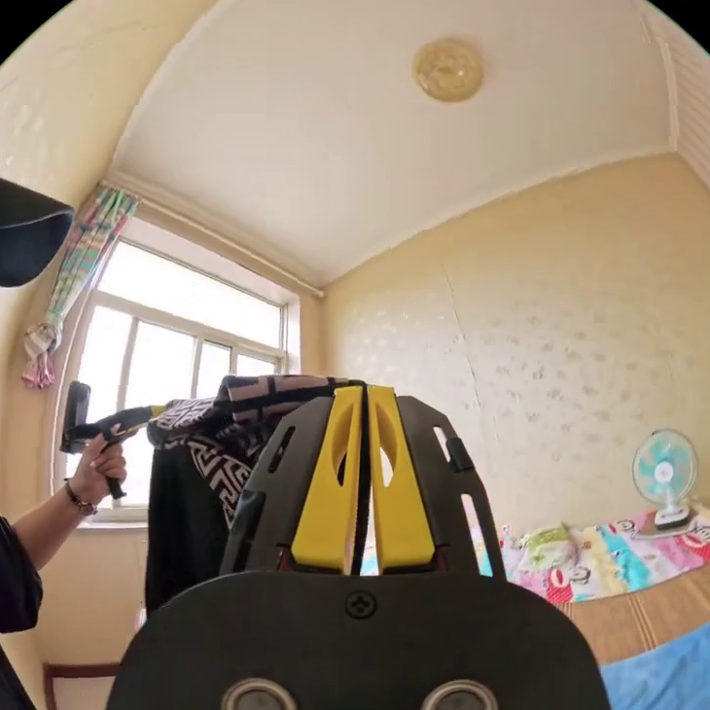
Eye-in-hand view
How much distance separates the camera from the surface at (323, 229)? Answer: 2.5 metres
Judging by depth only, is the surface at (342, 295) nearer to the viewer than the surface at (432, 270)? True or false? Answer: False
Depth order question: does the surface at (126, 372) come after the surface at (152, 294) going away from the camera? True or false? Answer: False
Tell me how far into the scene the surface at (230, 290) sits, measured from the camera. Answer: 2.5 metres
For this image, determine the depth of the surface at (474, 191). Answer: 2.0 metres
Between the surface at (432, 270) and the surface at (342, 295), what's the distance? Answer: 1.0 metres
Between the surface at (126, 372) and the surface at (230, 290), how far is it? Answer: 1.3 metres
